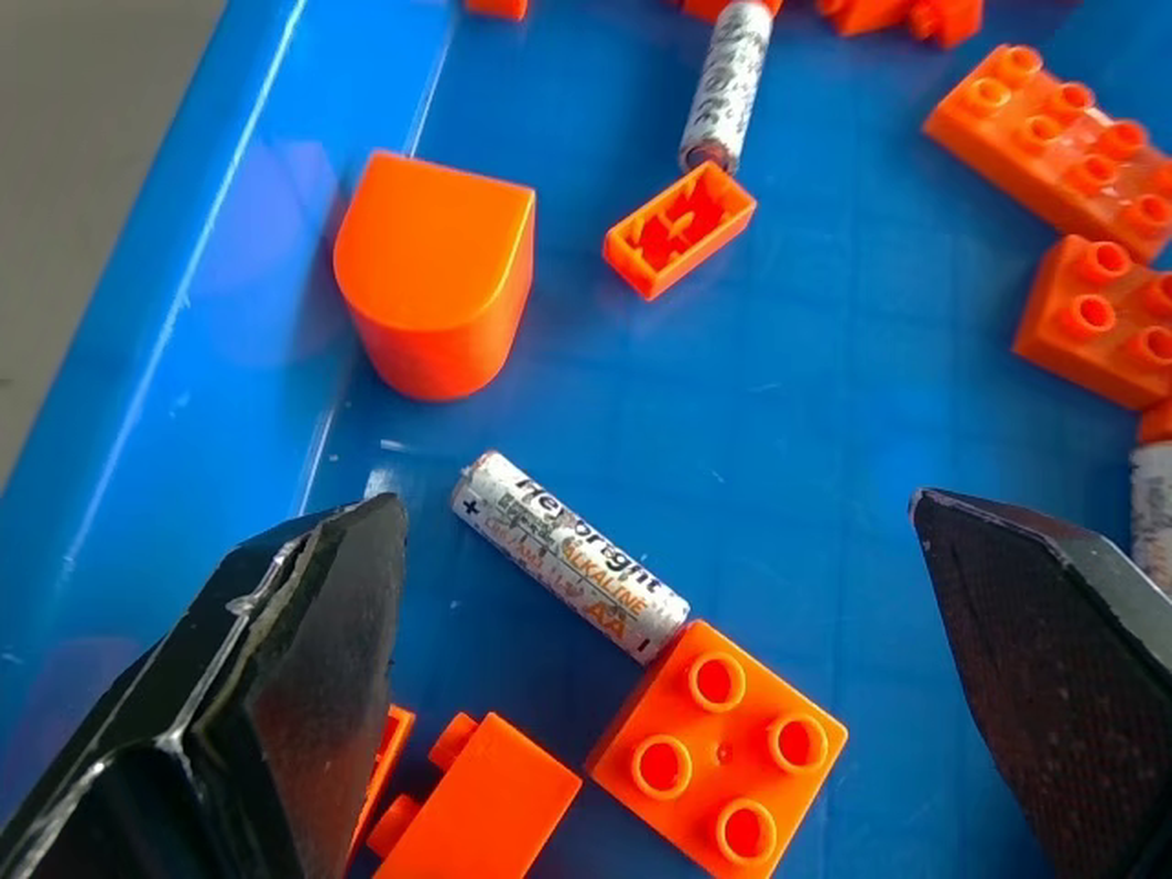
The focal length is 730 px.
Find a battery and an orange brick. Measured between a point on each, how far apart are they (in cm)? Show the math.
Battery: pixel (568, 555), depth ~ 12.5 cm
Orange brick: pixel (720, 748), depth ~ 11.1 cm
Gap across the image ~ 3.6 cm
Depth gap = 12.5 - 11.1 = 1.4 cm
Distance = sqrt(gap across the image**2 + depth gap**2) = sqrt(3.6**2 + 1.4**2) = 3.9 cm
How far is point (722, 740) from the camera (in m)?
0.112
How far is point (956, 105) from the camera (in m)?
0.168
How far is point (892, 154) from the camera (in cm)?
17.4
